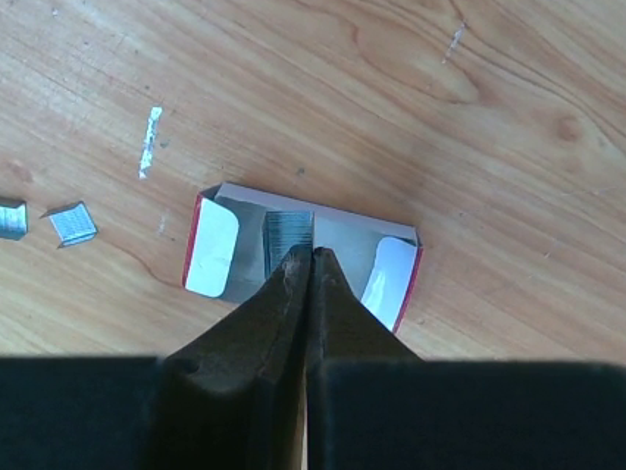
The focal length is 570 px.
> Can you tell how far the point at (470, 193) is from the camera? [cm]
19.0
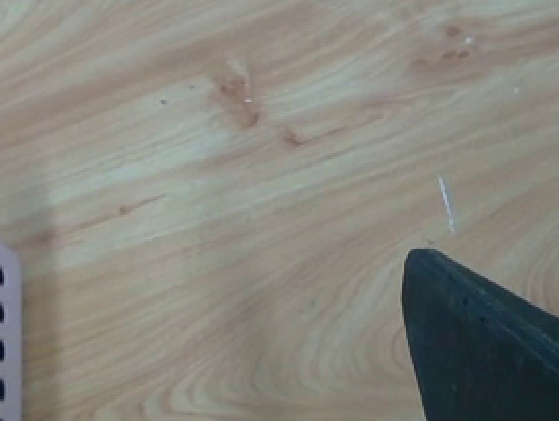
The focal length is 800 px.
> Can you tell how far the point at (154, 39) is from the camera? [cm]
35.8
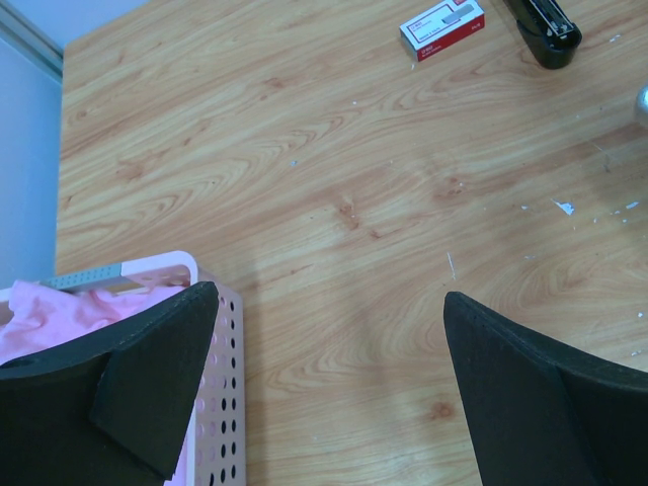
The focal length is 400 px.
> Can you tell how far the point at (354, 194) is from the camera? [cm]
34.8
